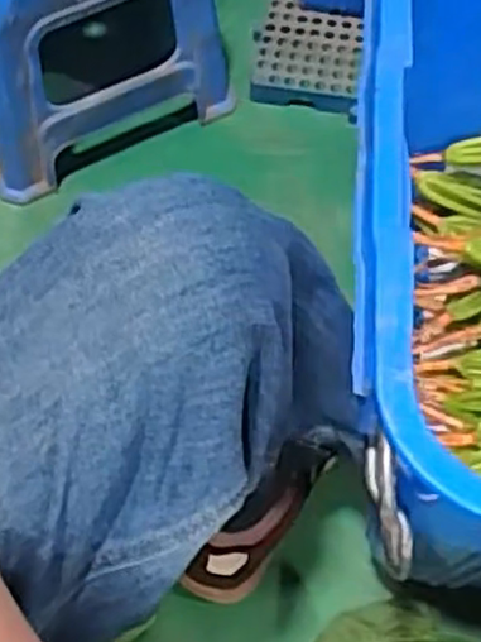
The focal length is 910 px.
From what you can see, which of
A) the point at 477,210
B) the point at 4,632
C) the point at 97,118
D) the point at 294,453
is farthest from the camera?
the point at 97,118

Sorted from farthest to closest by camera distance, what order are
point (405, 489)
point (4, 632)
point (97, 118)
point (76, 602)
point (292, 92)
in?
1. point (292, 92)
2. point (97, 118)
3. point (405, 489)
4. point (76, 602)
5. point (4, 632)

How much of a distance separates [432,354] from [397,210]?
27.6 centimetres

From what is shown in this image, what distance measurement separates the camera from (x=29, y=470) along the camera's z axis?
37.9cm

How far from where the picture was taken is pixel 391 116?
0.537 meters

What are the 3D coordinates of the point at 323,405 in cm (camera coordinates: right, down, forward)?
(5.1, 5.2, 57.9)

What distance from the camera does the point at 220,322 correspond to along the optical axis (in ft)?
1.188

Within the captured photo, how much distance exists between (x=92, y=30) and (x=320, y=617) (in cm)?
69.4

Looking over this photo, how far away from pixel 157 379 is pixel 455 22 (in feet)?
1.506

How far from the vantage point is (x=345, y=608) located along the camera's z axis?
0.781 meters

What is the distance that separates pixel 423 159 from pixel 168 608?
17.06 inches

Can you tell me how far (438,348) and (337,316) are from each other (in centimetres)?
28.1

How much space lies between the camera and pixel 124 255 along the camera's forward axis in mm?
355

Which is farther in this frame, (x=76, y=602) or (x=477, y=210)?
(x=477, y=210)

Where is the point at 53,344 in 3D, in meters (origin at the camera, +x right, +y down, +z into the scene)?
(-0.075, 0.009, 0.361)

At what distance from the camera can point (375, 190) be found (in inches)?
20.31

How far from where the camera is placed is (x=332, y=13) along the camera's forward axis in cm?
102.0

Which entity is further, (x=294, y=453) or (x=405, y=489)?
(x=294, y=453)

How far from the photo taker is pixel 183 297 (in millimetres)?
353

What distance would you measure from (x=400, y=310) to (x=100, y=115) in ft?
1.691

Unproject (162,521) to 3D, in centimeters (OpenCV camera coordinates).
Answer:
(-3.5, 8.8, 40.9)

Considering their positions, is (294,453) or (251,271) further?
(294,453)

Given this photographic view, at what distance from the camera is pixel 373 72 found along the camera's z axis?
56.4 cm
